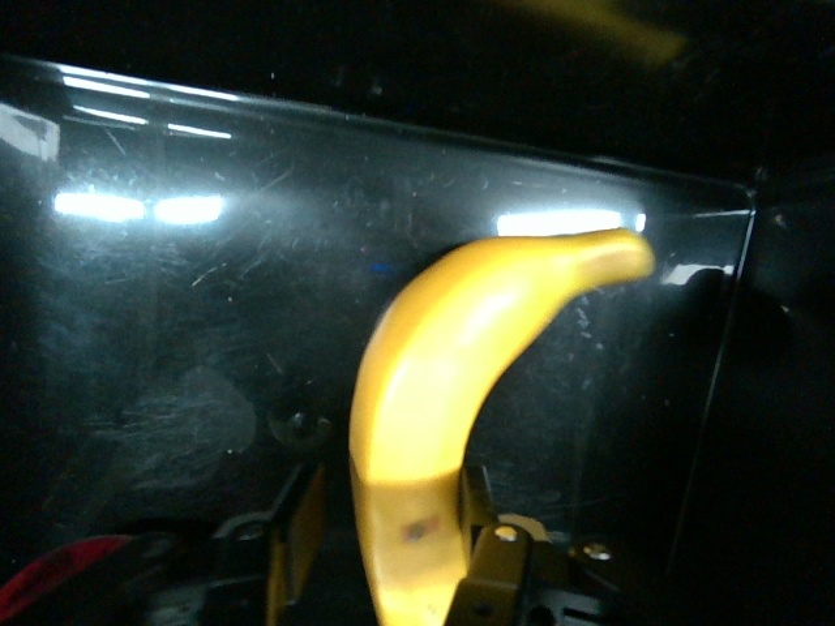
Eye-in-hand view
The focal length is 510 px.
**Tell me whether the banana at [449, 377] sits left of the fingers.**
nope

